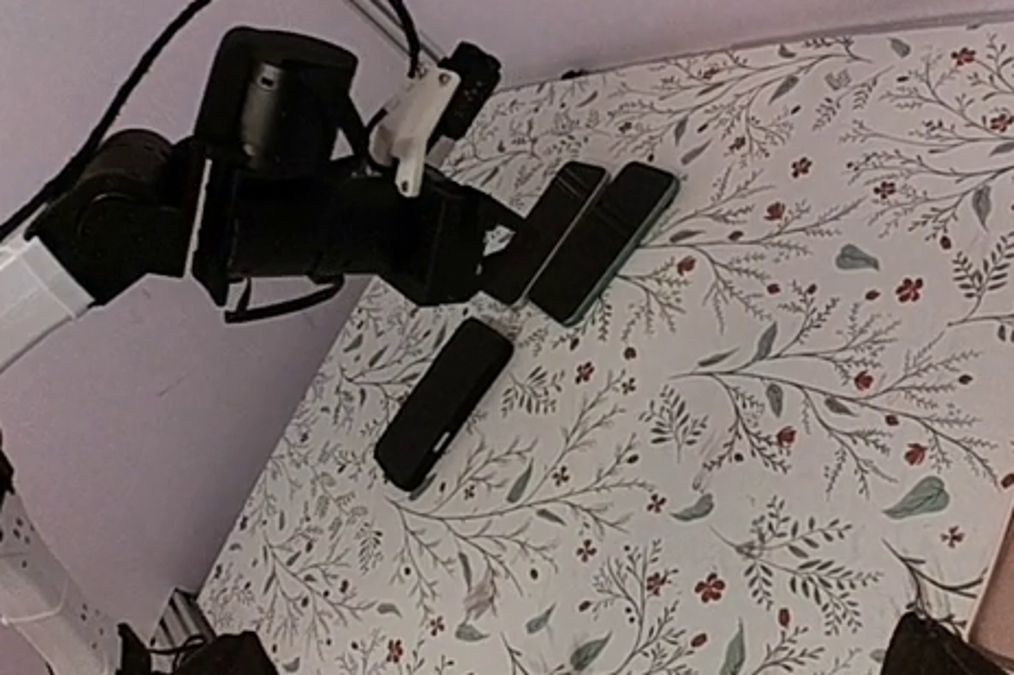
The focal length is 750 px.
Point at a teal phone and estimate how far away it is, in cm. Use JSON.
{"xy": [632, 204], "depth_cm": 58.6}
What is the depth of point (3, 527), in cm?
39.6
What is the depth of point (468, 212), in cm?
41.1
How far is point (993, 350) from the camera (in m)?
0.34
